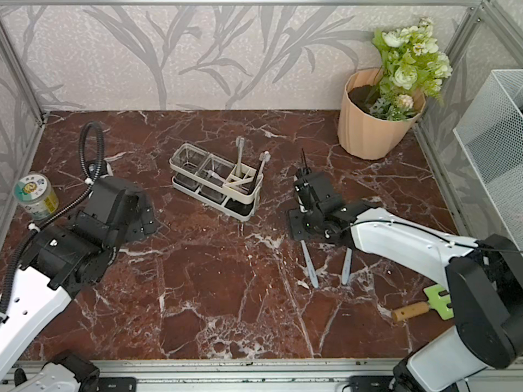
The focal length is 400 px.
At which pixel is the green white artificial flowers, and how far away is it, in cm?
(415, 71), 93.4 cm
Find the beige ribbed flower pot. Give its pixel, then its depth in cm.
(363, 133), 102.5 cm
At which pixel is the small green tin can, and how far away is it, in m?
(34, 193), 0.951 m
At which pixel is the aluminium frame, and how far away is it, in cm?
(493, 23), 94.8 cm
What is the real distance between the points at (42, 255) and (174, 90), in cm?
79.1
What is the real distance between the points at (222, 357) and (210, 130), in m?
0.614
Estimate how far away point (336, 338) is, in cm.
82.6
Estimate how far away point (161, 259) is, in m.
0.935
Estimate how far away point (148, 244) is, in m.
0.956
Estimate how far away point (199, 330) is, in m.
0.835
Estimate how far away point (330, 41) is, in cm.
108.8
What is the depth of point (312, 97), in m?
1.240
